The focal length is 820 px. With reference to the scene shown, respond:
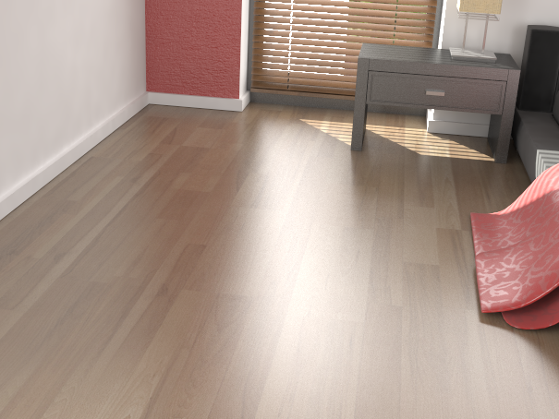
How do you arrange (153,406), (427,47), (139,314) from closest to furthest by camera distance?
(153,406), (139,314), (427,47)

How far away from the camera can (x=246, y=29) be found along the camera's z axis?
430 cm

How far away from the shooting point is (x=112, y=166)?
11.0 feet

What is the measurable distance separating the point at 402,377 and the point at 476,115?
7.65 feet

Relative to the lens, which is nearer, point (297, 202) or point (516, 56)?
point (297, 202)

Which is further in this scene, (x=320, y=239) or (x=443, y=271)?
(x=320, y=239)

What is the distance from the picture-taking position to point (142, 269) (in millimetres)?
2478

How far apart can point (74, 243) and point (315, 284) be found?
798mm

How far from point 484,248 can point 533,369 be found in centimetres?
72

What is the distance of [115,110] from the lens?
12.7 ft

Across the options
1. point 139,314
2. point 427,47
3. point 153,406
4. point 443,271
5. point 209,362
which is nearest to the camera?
point 153,406

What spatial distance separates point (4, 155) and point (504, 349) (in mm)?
1756

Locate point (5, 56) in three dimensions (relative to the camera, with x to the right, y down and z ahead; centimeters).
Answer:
(-91, -51, 274)

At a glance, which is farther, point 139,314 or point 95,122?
point 95,122

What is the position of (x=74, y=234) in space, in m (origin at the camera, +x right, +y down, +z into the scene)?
(-0.67, 0.08, 2.69)

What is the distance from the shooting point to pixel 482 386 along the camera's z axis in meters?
1.95

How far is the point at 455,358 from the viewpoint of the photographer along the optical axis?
6.79 feet

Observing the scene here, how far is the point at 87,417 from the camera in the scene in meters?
1.78

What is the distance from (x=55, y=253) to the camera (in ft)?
8.37

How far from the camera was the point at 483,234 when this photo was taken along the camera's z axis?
280 centimetres

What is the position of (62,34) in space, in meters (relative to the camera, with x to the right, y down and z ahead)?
(-0.84, -0.68, 3.19)

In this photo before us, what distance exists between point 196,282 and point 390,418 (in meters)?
0.81

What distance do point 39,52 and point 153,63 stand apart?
1.32 meters
